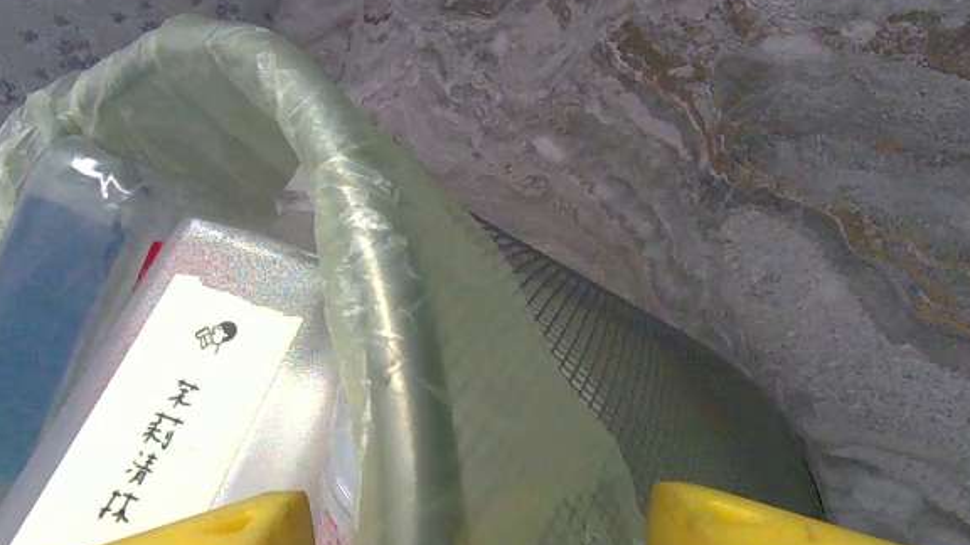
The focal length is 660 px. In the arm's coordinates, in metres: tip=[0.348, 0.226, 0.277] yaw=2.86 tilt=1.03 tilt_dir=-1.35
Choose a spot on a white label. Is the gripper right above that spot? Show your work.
White label: pixel (143, 466)
Where the gripper would land: (865, 531)
Gap right in the image ≈ -0.073 m
Gap up in the image ≈ 0.012 m
Image right, in the arm's axes = (cos(yaw), sin(yaw)) = (cos(2.86), sin(2.86)) = (-0.961, 0.278)
Image up, in the arm's axes = (-sin(yaw), cos(yaw)) = (-0.278, -0.961)
Move = gap right × image right + gap up × image up = -0.073 × (-0.961, 0.278) + 0.012 × (-0.278, -0.961) = (0.067, -0.032) m
Goal = tip + move = (0.348, 0.226) + (0.067, -0.032) = (0.415, 0.194) m
Length of the move = √(0.067² + (-0.032)²) = 0.074 m
Lined up (within 0.02 m)? 0.074 ≥ 0.02, so no
